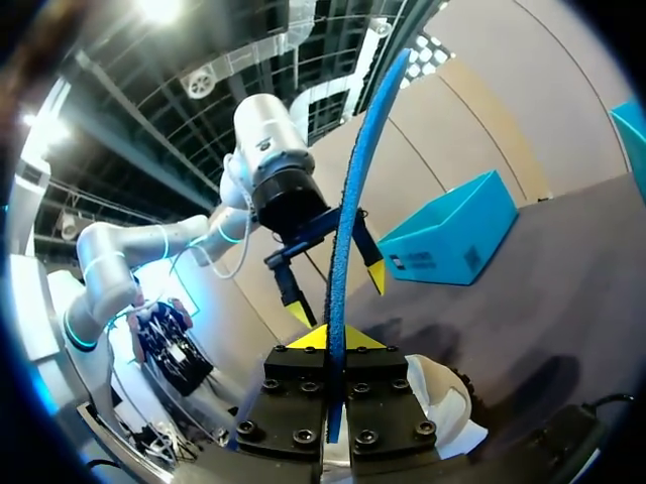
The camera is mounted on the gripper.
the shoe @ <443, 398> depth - 0.11 m
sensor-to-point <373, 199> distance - 1.88 m
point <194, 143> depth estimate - 4.00 m
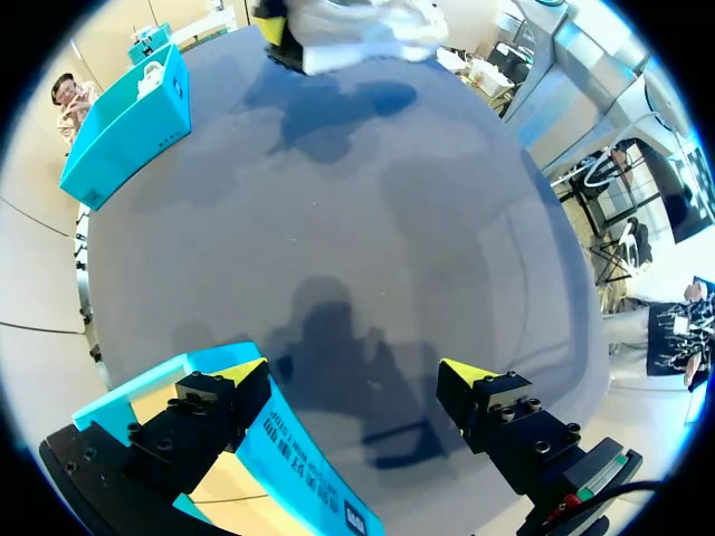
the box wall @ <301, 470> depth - 0.16 m
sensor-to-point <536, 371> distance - 0.29 m
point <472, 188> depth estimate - 0.34 m
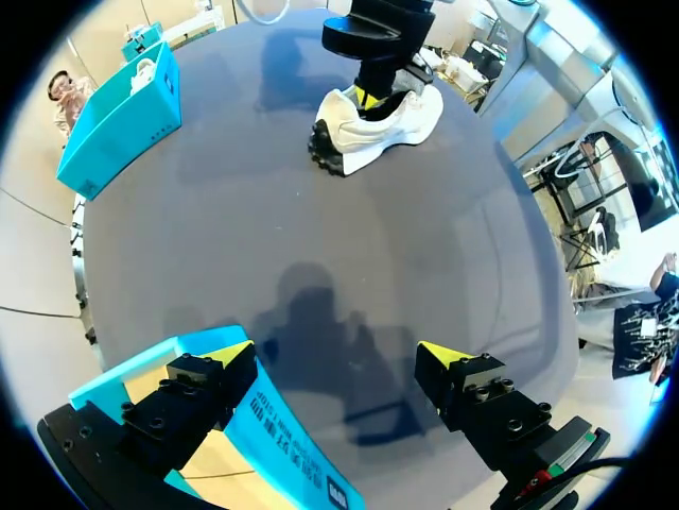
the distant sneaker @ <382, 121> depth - 0.25 m
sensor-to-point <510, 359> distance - 0.28 m
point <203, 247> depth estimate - 0.28 m
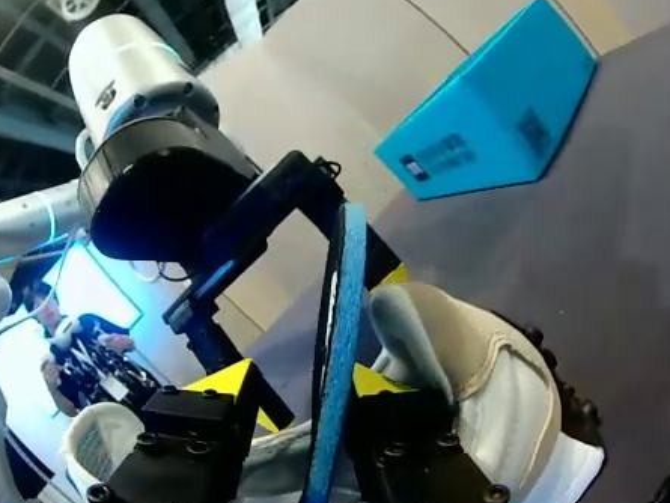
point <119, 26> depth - 0.18 m
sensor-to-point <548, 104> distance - 0.29 m
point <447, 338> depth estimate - 0.09 m
